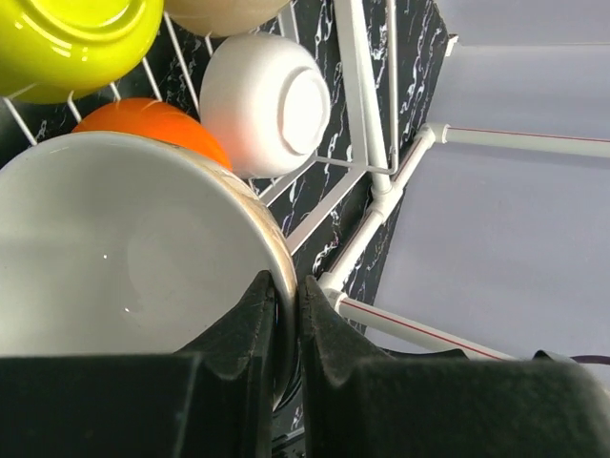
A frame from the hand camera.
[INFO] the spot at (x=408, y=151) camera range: 70.4 centimetres
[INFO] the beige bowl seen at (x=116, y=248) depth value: 18.5 centimetres
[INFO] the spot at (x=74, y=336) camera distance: 16.7 centimetres
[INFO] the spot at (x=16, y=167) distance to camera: 13.2 centimetres
